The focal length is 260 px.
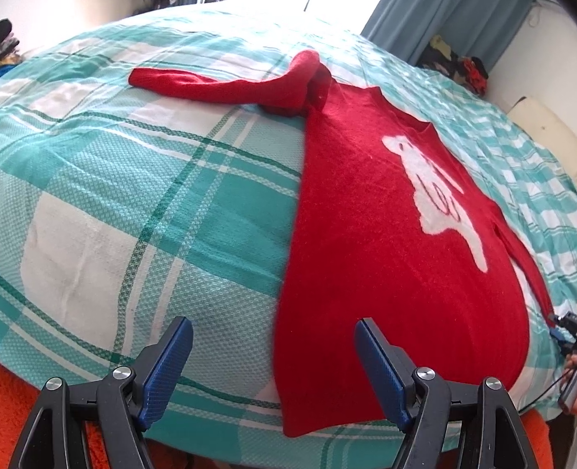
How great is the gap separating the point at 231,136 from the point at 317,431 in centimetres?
23.6

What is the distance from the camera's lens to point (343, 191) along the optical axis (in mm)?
190

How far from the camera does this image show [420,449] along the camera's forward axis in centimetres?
4.0

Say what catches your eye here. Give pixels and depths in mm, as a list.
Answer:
- red knitted sweater (392, 226): 190 mm
- teal plaid bedspread (108, 193): 120 mm

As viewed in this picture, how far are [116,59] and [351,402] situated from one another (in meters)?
0.494

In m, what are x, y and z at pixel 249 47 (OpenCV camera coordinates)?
(-0.061, -0.331, 0.364)

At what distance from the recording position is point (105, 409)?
0.148ft

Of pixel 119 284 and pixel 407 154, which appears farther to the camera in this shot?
pixel 407 154

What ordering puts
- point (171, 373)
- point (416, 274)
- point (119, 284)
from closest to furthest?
point (171, 373)
point (119, 284)
point (416, 274)

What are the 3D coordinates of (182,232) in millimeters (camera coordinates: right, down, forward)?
(-56, -2, 130)

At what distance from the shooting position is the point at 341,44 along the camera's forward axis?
0.703 meters

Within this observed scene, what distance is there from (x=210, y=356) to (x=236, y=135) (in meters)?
0.162

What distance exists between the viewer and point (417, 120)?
16.67 inches

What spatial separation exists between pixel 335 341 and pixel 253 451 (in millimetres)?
97

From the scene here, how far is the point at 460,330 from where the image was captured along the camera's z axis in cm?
16.3

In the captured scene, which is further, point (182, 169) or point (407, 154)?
point (407, 154)

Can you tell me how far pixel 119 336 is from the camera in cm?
10.7

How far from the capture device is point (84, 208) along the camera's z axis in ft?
0.361
